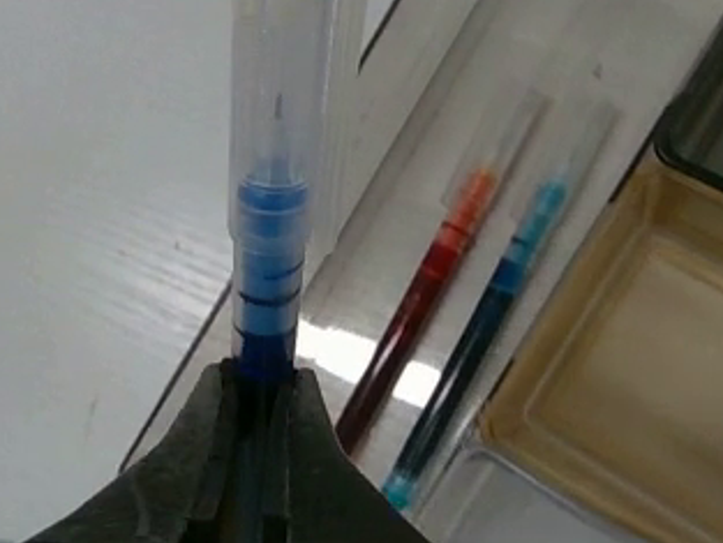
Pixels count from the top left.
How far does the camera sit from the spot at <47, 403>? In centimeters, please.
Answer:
32.3 cm
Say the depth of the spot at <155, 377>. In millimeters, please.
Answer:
314 mm
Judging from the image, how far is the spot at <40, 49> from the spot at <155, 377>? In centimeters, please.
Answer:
13.5 cm
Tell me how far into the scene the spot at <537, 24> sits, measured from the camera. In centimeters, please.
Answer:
29.4 cm
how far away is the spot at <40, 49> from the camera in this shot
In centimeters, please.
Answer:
34.0 cm
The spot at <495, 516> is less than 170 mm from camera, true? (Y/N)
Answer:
N
